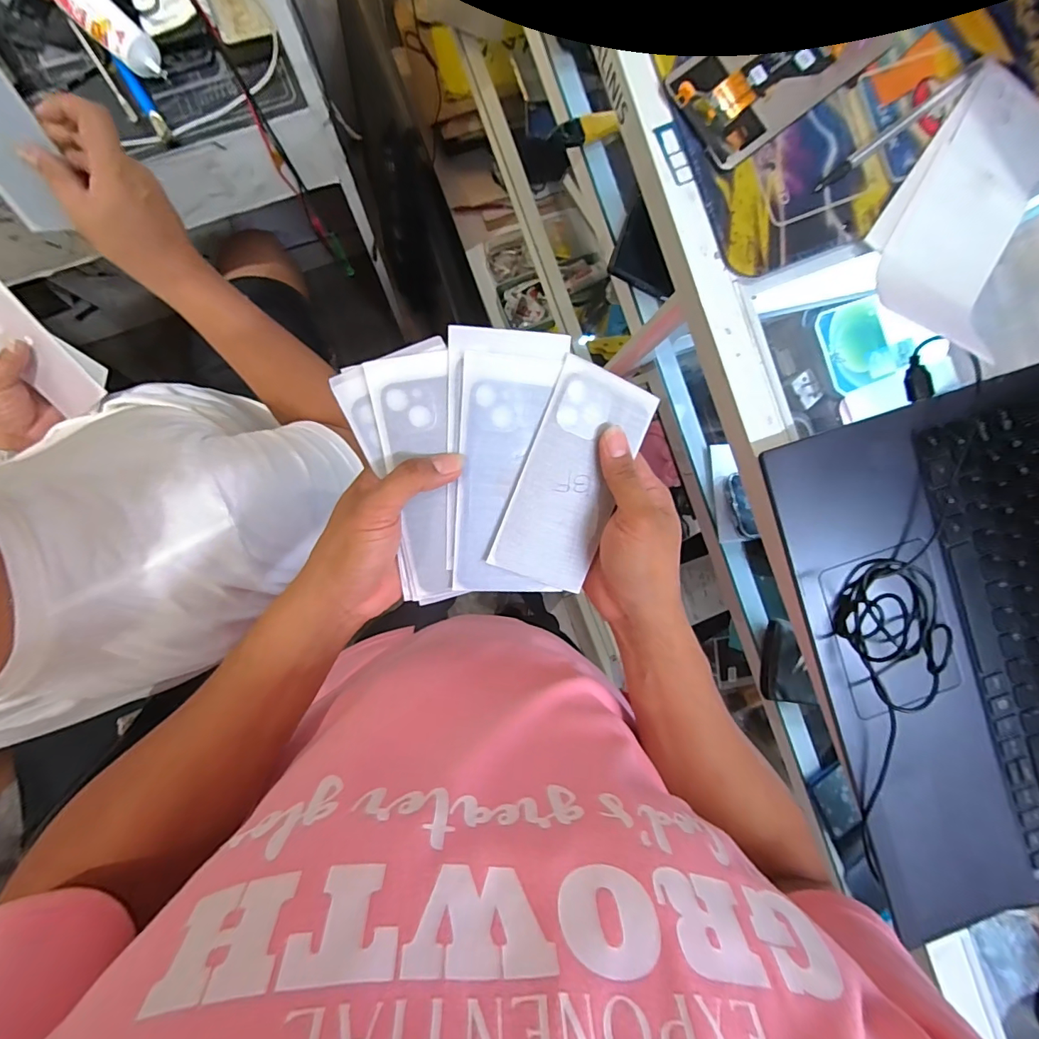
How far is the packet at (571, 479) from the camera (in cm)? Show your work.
Edge pixels: (616, 375), (528, 579)
True span across the line of sight ≈ 15.6 cm
Apparent span = sqrt((616 - 528)^2 + (579 - 375)^2) = 222 px
Focal length ≈ 470 px
Depth = focal length * true span / apparent span = 470 * 15.6 / 222 = 33.0 cm
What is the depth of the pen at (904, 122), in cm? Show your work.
Edge pixels: (815, 192), (969, 75)
True span across the line of sight ≈ 12.9 cm
Apparent span = sqrt((969 - 815)^2 + (192 - 75)^2) = 193 px
Depth = focal length * true span / apparent span = 470 * 12.9 / 193 = 31.4 cm
